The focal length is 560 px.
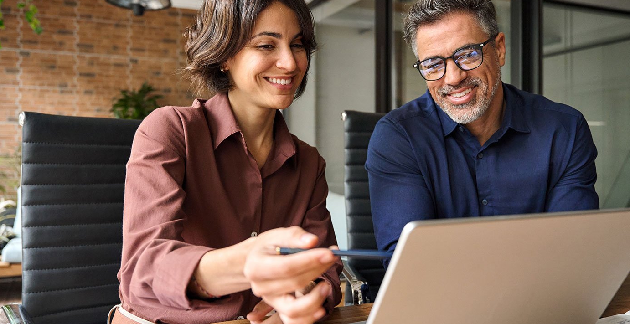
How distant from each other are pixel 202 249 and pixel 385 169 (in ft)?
2.39

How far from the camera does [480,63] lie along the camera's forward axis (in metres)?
1.44

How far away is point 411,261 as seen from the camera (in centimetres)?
51

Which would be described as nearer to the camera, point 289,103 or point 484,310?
point 484,310

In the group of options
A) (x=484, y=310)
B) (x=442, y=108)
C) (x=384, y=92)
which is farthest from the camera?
(x=384, y=92)

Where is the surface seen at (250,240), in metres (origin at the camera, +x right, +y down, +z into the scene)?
(-0.08, 0.10, 0.69)

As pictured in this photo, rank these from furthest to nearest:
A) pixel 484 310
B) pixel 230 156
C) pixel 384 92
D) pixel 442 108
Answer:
pixel 384 92, pixel 442 108, pixel 230 156, pixel 484 310

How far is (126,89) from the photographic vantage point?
6.66 metres

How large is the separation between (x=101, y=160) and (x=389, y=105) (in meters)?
2.76

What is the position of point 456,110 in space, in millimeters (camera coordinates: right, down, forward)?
(374, -138, 1459)

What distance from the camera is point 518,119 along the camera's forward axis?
1489 mm

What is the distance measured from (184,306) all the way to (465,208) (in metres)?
0.87

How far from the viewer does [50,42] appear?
21.0ft

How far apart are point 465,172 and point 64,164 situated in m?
1.06

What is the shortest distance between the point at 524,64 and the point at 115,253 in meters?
2.10

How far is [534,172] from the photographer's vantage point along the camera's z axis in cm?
144

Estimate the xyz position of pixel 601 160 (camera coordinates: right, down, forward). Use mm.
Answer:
(1360, -9, 2582)

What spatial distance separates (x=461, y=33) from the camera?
4.70ft

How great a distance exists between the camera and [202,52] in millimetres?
1261

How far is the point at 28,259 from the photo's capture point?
145 cm

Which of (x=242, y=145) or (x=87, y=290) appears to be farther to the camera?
(x=87, y=290)

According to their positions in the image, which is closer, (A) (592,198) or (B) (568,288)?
(B) (568,288)

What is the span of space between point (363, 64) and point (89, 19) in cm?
369
